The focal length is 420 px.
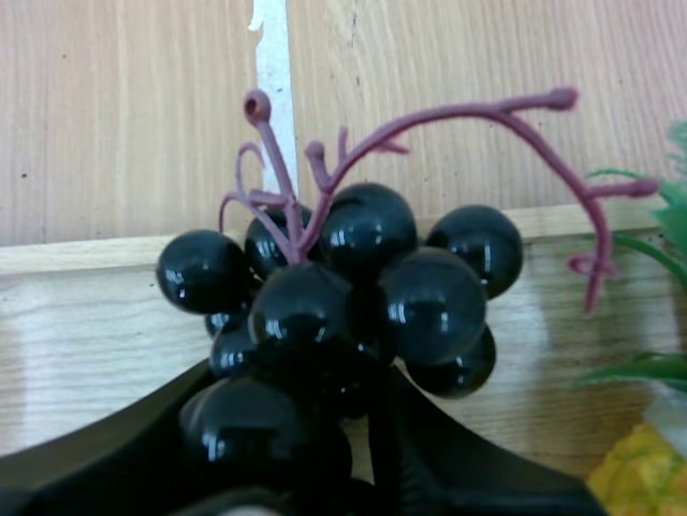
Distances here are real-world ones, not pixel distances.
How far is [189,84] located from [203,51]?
1.3 centimetres

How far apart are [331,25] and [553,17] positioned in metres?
0.077

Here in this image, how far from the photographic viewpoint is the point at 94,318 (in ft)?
0.440

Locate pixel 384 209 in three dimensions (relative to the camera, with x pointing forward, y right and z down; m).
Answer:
(0.083, 0.008, -0.010)

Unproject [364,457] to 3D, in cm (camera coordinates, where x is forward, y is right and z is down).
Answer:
(12.1, 0.5, 5.7)

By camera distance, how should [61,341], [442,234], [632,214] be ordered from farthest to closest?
[61,341] > [632,214] > [442,234]

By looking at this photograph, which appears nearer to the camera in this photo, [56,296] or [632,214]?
[632,214]

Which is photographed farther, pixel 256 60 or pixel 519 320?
pixel 256 60

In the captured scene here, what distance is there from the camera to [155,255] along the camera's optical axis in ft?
0.392

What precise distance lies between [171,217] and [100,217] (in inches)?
1.03

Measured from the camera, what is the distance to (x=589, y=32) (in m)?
0.141

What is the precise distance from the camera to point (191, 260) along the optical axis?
9.0cm

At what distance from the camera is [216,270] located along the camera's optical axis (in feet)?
0.301

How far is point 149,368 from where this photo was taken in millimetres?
131

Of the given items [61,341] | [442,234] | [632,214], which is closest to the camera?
[442,234]

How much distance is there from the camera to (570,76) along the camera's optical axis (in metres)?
0.140

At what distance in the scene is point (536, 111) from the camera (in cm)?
13.9

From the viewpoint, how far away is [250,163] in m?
0.145

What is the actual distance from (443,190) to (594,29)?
0.076 meters

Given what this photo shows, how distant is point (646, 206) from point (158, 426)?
0.126 meters

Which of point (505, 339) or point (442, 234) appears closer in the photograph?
point (442, 234)

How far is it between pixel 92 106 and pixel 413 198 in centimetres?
12.1

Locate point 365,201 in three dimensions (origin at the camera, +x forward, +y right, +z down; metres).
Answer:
(0.084, 0.004, -0.012)
